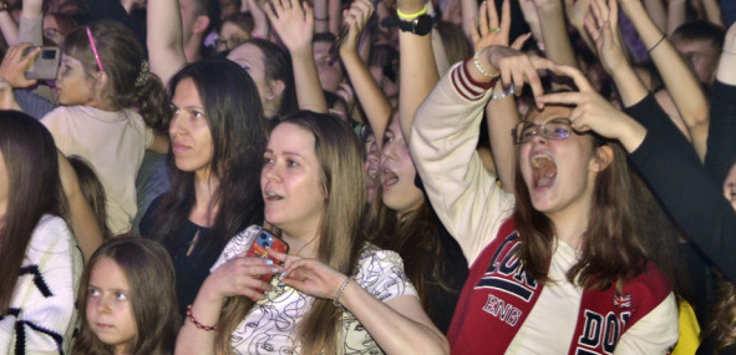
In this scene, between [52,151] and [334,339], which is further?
[52,151]

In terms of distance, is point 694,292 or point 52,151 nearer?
point 694,292

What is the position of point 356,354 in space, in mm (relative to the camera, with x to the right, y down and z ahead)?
(-28, 443, 2874)

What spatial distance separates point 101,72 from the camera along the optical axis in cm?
409

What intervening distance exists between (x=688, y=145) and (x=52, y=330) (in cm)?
186

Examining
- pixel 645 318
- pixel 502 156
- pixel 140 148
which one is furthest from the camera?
pixel 140 148

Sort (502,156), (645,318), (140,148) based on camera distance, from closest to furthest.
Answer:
1. (645,318)
2. (502,156)
3. (140,148)

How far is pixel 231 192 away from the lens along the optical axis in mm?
3625

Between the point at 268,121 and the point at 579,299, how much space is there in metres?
1.61

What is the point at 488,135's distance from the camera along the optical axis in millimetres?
3331

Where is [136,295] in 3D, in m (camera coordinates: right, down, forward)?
(-0.67, 0.34, 3.34)

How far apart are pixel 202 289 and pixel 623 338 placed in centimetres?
101

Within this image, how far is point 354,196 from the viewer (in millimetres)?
3033

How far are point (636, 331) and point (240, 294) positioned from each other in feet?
3.05

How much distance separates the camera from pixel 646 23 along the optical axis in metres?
3.26

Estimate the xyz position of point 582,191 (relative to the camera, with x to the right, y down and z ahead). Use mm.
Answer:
(530, 34, 2848)

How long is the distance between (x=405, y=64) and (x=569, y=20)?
4.77 feet

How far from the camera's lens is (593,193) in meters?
2.87

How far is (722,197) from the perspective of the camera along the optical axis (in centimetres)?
259

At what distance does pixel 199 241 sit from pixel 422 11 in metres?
1.00

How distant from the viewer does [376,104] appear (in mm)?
3669

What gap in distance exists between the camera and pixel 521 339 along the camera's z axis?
2.72 metres
